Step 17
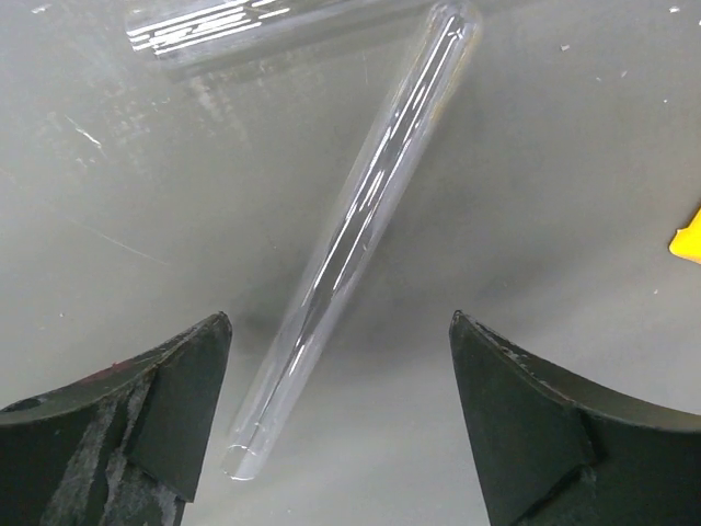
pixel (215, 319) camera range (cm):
13.8
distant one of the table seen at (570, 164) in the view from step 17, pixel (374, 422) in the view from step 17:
pixel (374, 422) in the view from step 17
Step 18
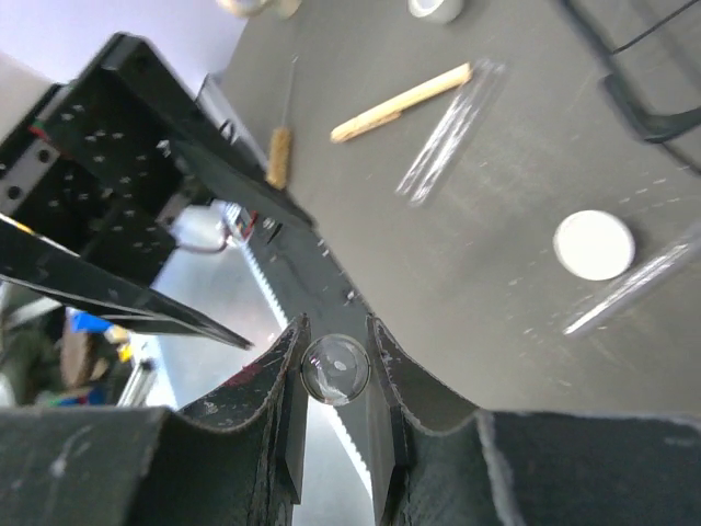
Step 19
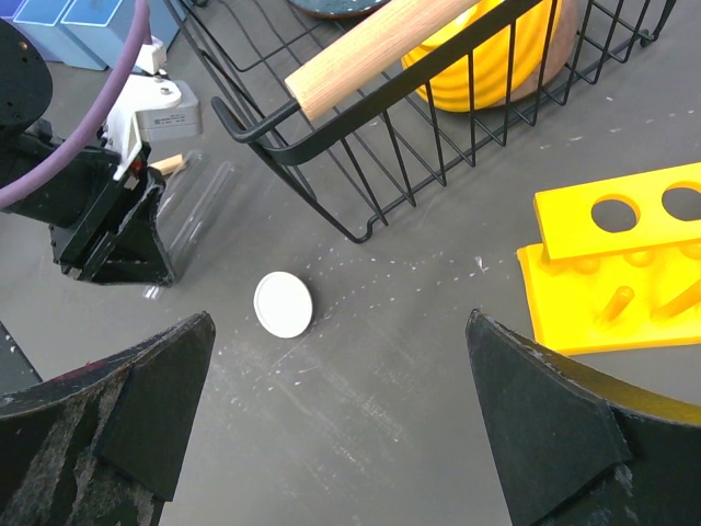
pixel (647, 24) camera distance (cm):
33.5
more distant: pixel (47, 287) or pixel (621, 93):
pixel (47, 287)
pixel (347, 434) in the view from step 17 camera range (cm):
18.2
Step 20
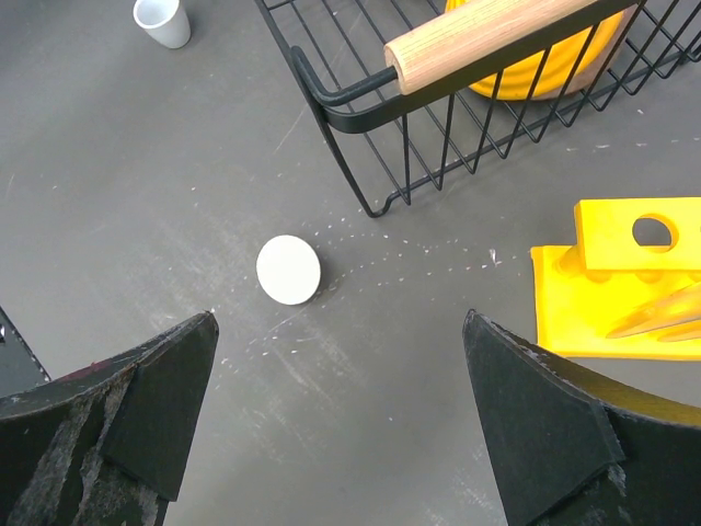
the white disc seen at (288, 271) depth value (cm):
32.4
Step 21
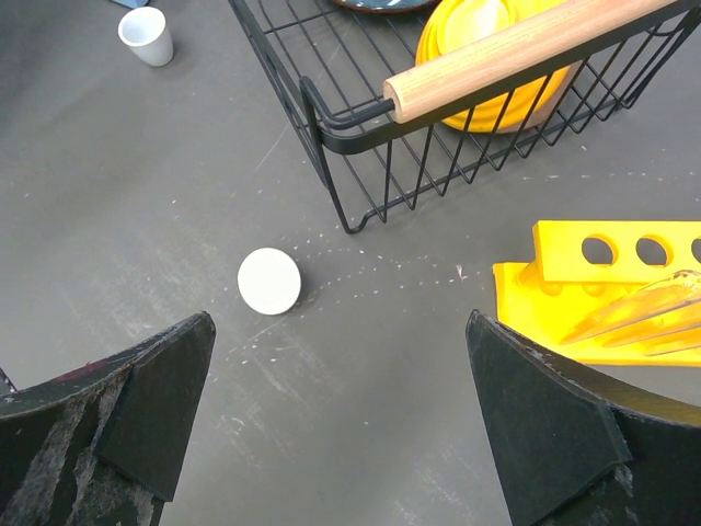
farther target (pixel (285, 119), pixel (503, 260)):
pixel (285, 119)
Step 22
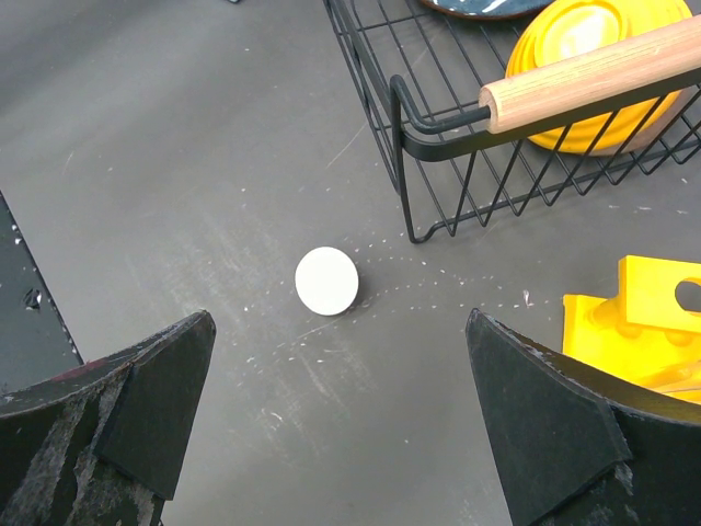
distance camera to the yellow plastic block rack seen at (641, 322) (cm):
22.5
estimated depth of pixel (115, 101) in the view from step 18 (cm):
19.7
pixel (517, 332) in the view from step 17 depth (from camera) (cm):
17.0
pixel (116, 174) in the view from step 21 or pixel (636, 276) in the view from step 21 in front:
pixel (636, 276) in the view from step 21
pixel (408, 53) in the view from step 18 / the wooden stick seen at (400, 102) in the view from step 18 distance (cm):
6.3
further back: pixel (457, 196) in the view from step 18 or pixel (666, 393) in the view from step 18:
pixel (457, 196) in the view from step 18
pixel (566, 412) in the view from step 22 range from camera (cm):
8.4
